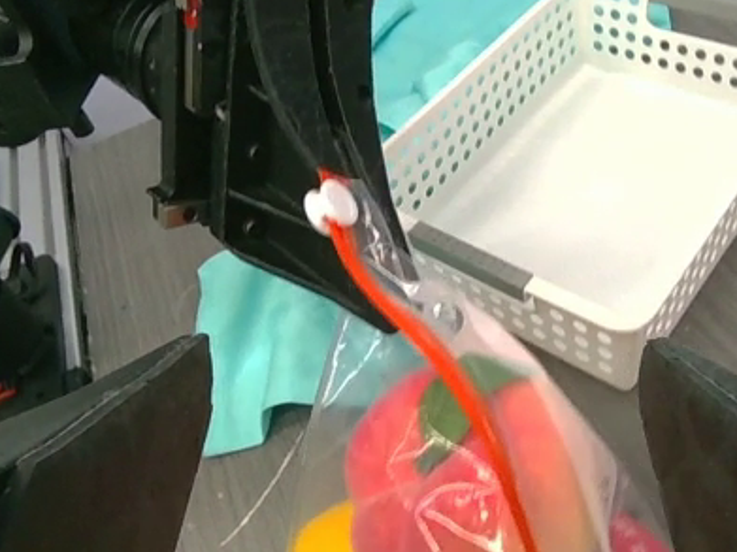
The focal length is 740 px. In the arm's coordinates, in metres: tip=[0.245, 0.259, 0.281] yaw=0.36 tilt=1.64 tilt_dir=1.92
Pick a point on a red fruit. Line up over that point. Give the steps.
Red fruit: pixel (436, 541)
Where the gripper would land: (467, 510)
Error right in the picture ≈ -0.010 m
Error up in the picture ≈ -0.004 m
Picture right, in the arm's axes = (cos(yaw), sin(yaw)) = (cos(0.36), sin(0.36)) = (0.936, 0.352)
Picture up, in the arm's axes = (-sin(yaw), cos(yaw)) = (-0.352, 0.936)
Move = error right × picture right + error up × picture up = -0.010 × (0.936, 0.352) + (-0.004) × (-0.352, 0.936) = (-0.008, -0.007) m
New position = tip + move = (0.245, 0.259) + (-0.008, -0.007) = (0.237, 0.252) m
Distance to move = √((-0.008)² + (-0.007)²) = 0.011 m
Already lined up (within 0.02 m)? 0.011 < 0.02, so yes
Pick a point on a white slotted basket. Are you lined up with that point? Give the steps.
White slotted basket: pixel (587, 170)
Where the gripper would land: (467, 510)
Error right in the picture ≈ 0.077 m
Error up in the picture ≈ 0.344 m
Picture right, in the arm's axes = (cos(yaw), sin(yaw)) = (cos(0.36), sin(0.36)) = (0.936, 0.352)
Picture up, in the arm's axes = (-sin(yaw), cos(yaw)) = (-0.352, 0.936)
Move = error right × picture right + error up × picture up = 0.077 × (0.936, 0.352) + 0.344 × (-0.352, 0.936) = (-0.049, 0.349) m
New position = tip + move = (0.245, 0.259) + (-0.049, 0.349) = (0.196, 0.608) m
Distance to move = √((-0.049)² + 0.349²) = 0.352 m
Lined up (within 0.02 m)? 0.352 ≥ 0.02, so no
